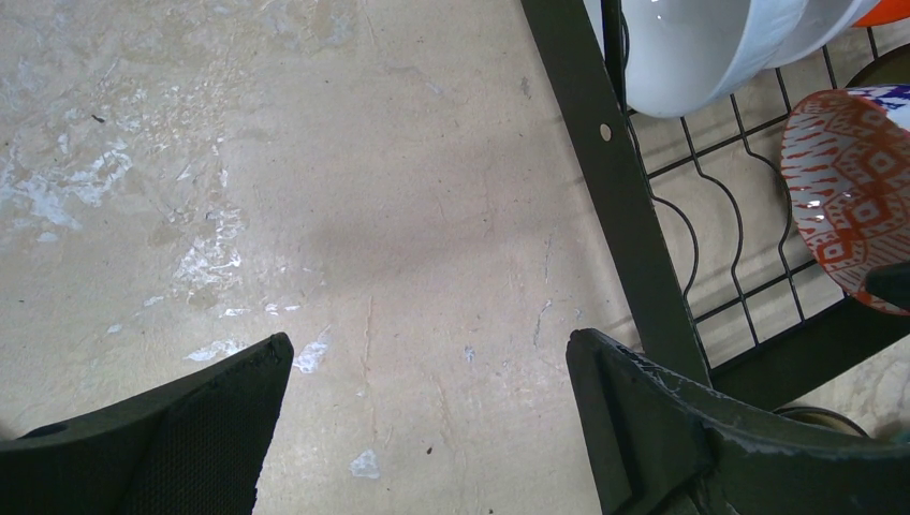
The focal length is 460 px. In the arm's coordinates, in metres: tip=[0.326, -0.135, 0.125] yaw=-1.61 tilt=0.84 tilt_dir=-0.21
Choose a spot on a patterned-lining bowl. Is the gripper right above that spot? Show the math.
Patterned-lining bowl: pixel (845, 152)
Going straight down, the gripper lands at: (409, 304)
Offset right in the picture ≈ 0.221 m
Offset up in the picture ≈ 0.082 m
Picture right, in the arm's axes = (cos(yaw), sin(yaw)) = (cos(-1.61), sin(-1.61)) = (-0.039, -0.999)
Picture up, in the arm's axes = (-sin(yaw), cos(yaw)) = (0.999, -0.039)
Move = offset right · picture right + offset up · picture up = 0.221 · (-0.039, -0.999) + 0.082 · (0.999, -0.039) = (0.073, -0.224) m
Target = tip + move = (0.326, -0.135) + (0.073, -0.224) = (0.399, -0.359) m
Length of the move = √(0.073² + (-0.224)²) = 0.236 m
Lined up (within 0.02 m)? 0.236 ≥ 0.02, so no
